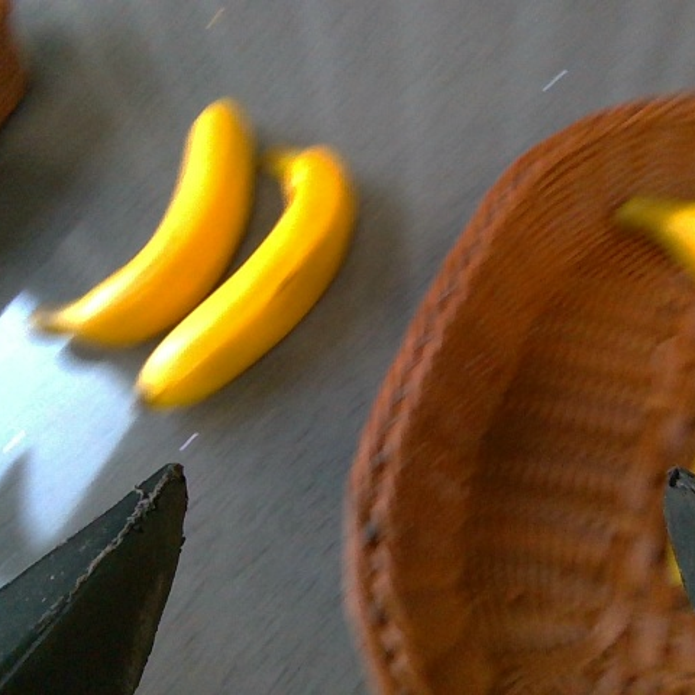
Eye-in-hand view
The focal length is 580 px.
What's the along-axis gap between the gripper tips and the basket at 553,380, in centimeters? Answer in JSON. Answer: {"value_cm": 14.5}
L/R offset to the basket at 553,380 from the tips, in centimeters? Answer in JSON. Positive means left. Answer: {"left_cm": -7.1}
